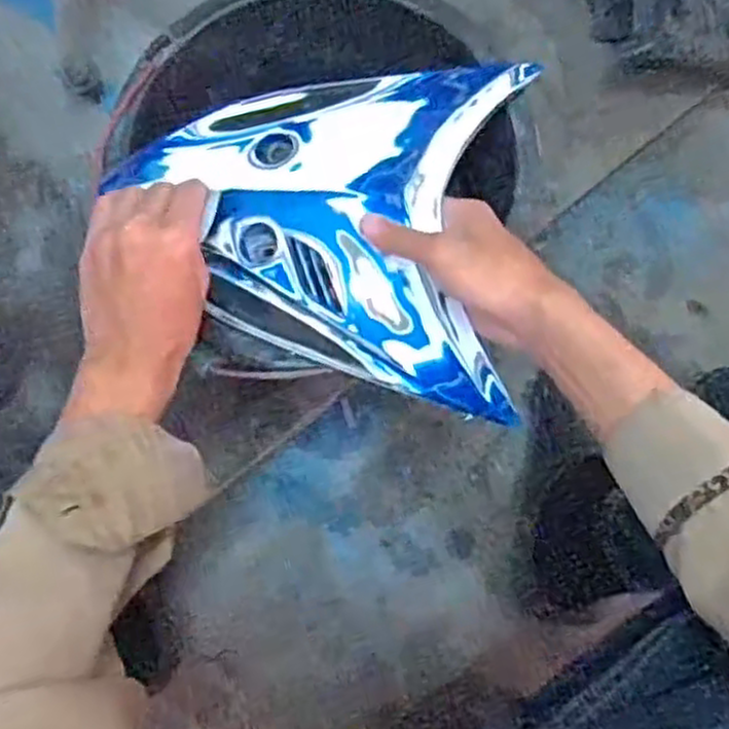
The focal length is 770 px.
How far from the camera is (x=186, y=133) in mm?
571

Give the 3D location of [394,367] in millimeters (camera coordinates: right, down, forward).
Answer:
(20, 1, 534)

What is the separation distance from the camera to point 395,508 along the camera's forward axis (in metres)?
0.80

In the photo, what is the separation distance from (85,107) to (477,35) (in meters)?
0.47

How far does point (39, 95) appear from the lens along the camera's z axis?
85.9 cm

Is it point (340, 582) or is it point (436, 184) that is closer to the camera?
point (436, 184)

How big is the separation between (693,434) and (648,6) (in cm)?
61.3

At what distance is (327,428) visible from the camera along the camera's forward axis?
31.74 inches

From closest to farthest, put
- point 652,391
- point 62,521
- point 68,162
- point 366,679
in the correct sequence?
point 62,521 < point 652,391 < point 366,679 < point 68,162

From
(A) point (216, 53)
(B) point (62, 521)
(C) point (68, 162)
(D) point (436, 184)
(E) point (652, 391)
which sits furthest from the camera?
(C) point (68, 162)

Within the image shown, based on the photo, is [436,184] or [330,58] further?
[330,58]

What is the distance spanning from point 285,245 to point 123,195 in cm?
11.3

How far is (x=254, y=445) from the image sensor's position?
2.593ft

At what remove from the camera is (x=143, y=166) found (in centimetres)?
57.1

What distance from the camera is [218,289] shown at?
542 millimetres

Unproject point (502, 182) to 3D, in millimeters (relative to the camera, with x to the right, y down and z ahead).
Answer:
(104, -139, 580)

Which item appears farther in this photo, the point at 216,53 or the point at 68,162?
the point at 68,162

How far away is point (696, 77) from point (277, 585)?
2.310ft

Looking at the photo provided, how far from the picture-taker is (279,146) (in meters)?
0.55

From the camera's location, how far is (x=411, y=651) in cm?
77.5

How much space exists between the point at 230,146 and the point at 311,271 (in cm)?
11.9

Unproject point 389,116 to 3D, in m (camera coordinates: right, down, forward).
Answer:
(0.018, -0.180, 0.549)

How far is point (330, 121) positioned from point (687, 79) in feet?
1.64
